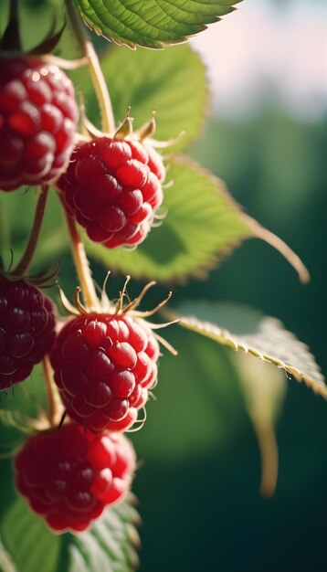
What does the raspberry located at (73,474) measure across (centimeters)? Return JSON.
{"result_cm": 1.9}
Across, is the green leaf located at (183,230) bigger than 6 cm? Return JSON.
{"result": false}
The green leaf located at (183,230) is how far from the camera (centimeters)? Return JSON.
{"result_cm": 23.3}
Along the viewing direction, how far away is the raspberry located at (73,474) (centimeters)? Return JSON.
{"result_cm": 18.3}
